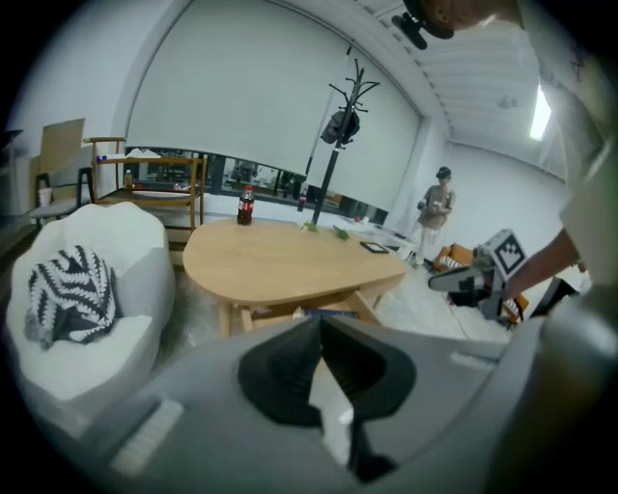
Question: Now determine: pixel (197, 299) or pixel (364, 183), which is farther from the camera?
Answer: Pixel (364, 183)

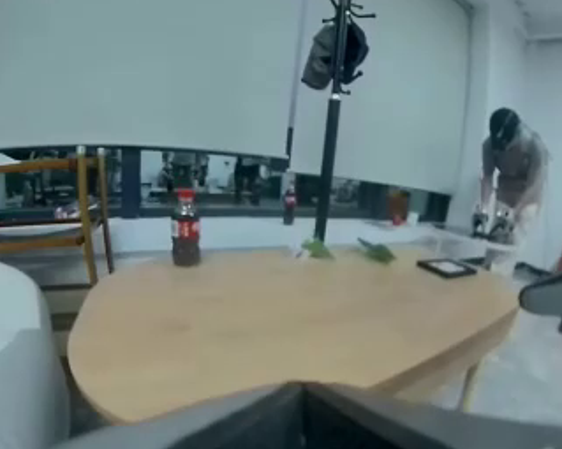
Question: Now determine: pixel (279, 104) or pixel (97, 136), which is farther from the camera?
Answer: Pixel (279, 104)

